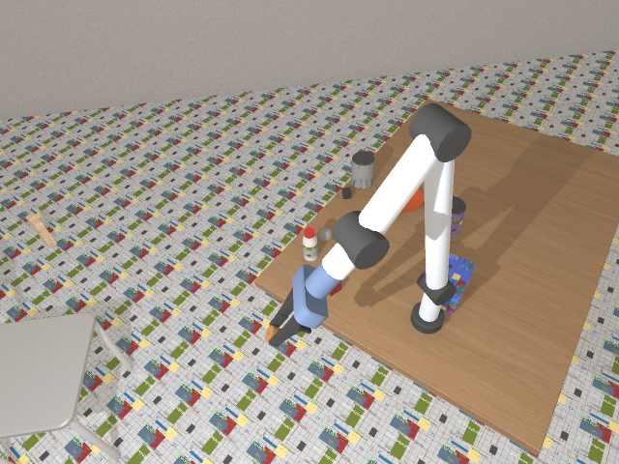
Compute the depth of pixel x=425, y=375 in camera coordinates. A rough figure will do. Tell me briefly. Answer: Approximately 1.0 m.
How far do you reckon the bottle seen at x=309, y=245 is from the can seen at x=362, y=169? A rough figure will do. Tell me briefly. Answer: Approximately 0.3 m.
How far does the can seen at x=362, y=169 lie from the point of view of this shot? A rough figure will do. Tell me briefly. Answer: Roughly 1.4 m.
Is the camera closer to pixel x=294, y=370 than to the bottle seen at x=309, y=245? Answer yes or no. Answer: no
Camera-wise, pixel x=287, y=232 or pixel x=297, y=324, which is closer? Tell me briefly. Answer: Closer: pixel x=297, y=324
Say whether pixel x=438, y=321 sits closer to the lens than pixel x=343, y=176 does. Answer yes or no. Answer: yes
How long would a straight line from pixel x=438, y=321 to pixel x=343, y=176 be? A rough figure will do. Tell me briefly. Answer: My estimate is 1.9 m.
